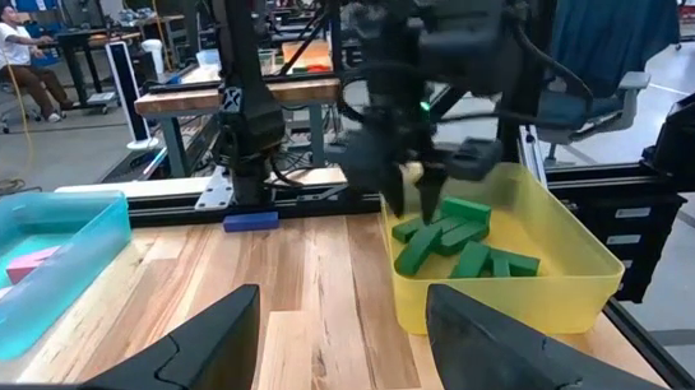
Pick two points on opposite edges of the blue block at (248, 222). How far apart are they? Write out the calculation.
Real span ≈ 7.4 cm
Opposite edges: (223, 224), (276, 220)
Apparent span = √((276 - 223)² + (224 - 220)²) = 53 px
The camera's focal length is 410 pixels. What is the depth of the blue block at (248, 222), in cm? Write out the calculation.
Distance from the camera = focal length × real span / apparent span = 410 × 7.4 / 53 = 57.2 cm
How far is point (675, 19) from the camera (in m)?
1.944
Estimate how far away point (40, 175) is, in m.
3.416
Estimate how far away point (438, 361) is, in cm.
9.9
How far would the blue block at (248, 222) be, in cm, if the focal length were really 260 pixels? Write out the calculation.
Distance from the camera = focal length × real span / apparent span = 260 × 7.4 / 53 = 36.3 cm
